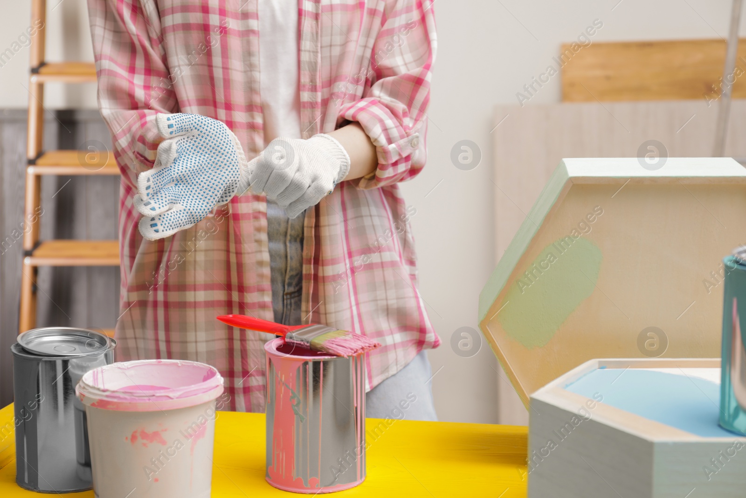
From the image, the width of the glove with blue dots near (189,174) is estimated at 9.5 cm.
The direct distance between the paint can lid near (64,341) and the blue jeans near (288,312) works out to 40.6 cm.
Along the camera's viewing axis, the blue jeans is 125.2 cm out.
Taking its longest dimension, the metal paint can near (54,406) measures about 15.5 cm.
